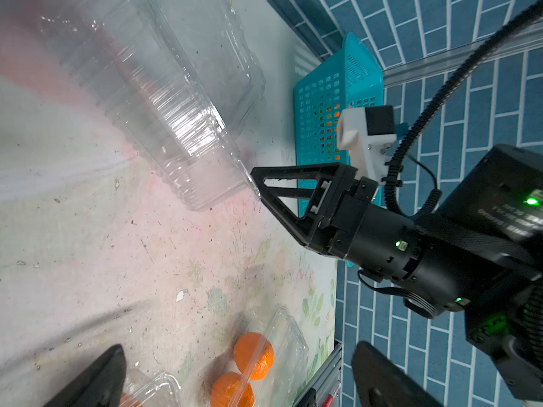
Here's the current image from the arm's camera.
Q: If the camera panned left, would the container located at 109,34's distance from the centre of the view grow?
A: no
Q: From the camera's own point of view, is the container located at 109,34 toward its left or right?
A: left
